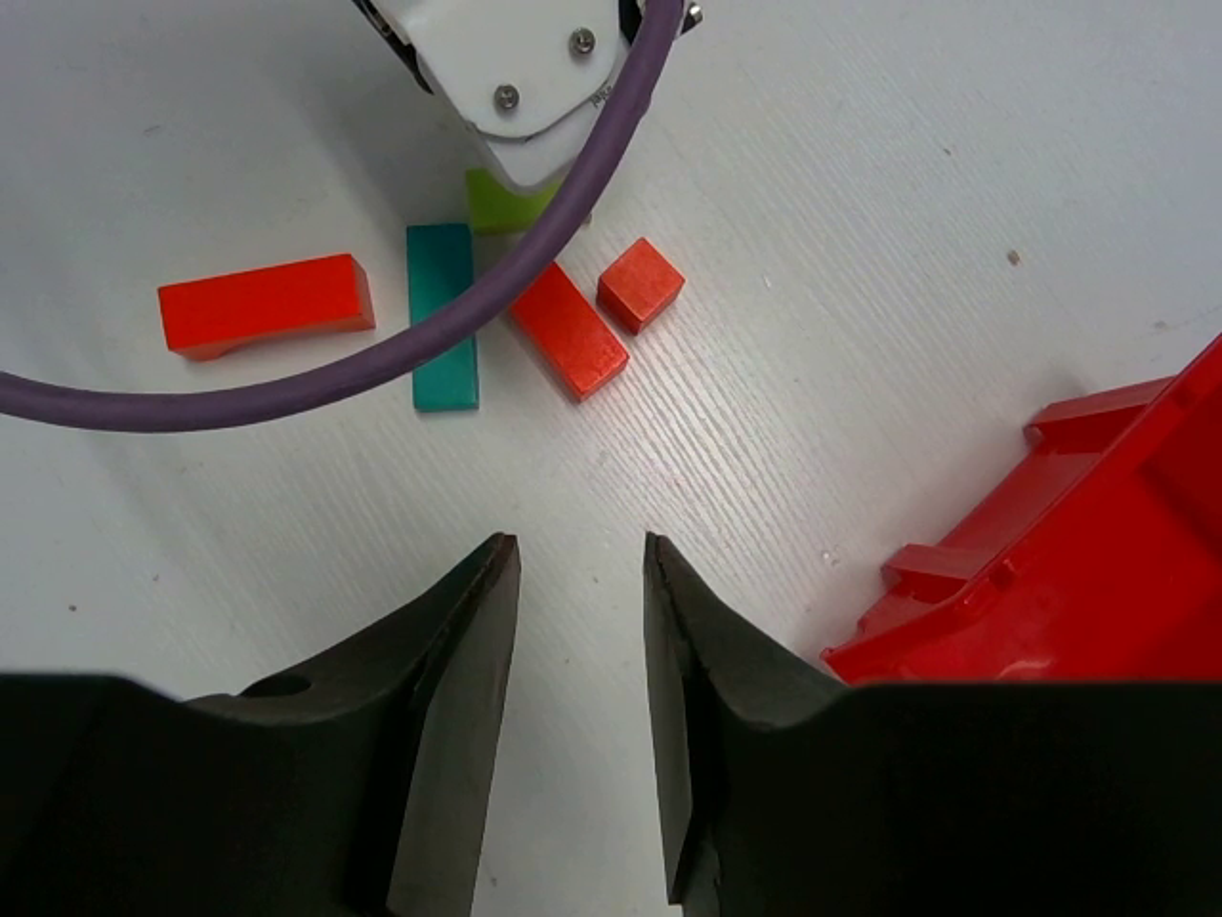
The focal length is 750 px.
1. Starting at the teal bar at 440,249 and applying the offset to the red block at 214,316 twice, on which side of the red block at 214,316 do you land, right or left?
left
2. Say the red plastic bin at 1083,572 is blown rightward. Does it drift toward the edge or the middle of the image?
the edge
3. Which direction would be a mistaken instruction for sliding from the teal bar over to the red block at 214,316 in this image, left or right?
right
